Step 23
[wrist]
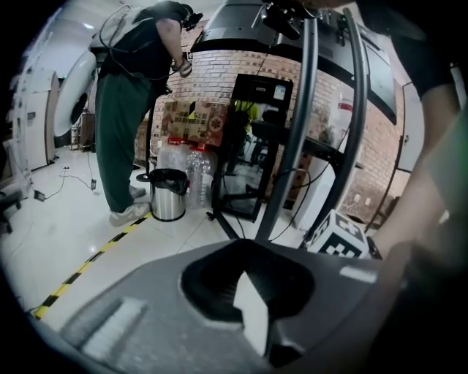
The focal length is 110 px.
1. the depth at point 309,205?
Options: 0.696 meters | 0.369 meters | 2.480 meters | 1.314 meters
0.696 meters
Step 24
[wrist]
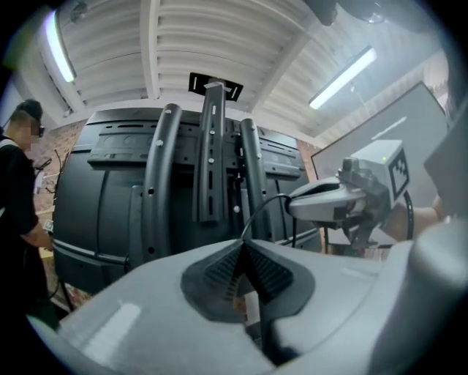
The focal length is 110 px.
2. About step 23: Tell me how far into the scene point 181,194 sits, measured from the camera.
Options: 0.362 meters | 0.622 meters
0.622 meters
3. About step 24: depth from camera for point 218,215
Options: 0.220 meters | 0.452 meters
0.220 meters
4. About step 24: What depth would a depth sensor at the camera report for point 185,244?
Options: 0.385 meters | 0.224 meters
0.224 meters
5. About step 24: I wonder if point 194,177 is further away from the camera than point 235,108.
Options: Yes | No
No
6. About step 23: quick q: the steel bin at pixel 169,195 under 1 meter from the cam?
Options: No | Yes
Yes
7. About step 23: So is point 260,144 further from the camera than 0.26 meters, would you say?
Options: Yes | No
Yes
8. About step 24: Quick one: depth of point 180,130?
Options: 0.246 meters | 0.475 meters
0.246 meters
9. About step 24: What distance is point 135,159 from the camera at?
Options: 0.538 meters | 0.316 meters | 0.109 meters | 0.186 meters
0.186 meters
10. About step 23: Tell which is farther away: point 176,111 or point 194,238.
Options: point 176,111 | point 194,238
point 176,111
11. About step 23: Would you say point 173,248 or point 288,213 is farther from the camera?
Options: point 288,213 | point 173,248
point 288,213
